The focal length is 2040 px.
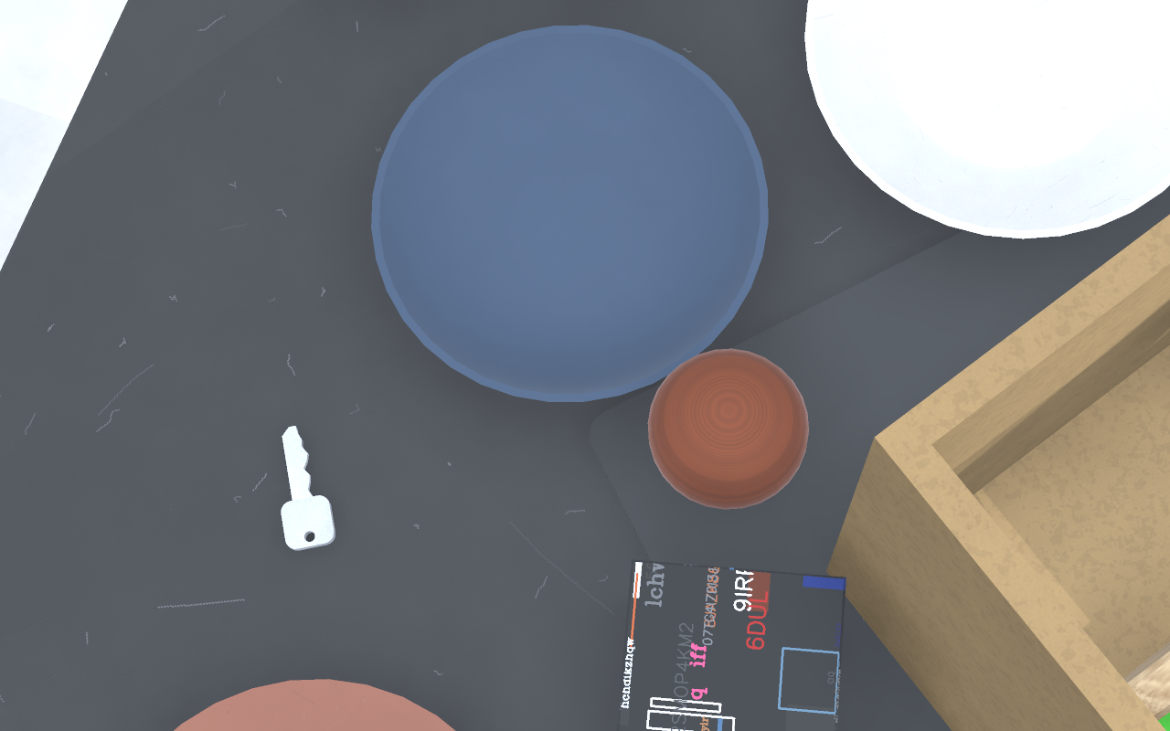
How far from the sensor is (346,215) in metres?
0.783

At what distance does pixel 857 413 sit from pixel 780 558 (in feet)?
0.201

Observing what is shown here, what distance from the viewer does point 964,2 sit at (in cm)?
78.4

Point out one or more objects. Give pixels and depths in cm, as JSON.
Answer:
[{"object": "ball", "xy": [728, 429], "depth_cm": 69.4}]

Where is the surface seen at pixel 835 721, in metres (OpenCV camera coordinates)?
(0.079, 0.112, 0.643)

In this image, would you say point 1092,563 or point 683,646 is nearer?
point 683,646

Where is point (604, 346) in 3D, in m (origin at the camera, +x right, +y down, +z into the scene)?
(0.007, -0.007, 0.756)

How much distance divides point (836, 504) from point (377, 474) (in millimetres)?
169

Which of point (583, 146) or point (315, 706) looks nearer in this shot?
point (315, 706)

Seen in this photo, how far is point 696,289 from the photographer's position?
0.756m

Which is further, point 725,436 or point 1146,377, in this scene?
point 1146,377

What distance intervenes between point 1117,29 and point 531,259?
0.239 metres

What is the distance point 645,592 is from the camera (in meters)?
0.657

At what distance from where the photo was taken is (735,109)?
29.71 inches

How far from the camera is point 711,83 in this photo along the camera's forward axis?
0.758 metres

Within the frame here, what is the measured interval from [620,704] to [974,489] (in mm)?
159

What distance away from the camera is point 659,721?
0.646 meters

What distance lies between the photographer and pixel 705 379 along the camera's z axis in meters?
0.702
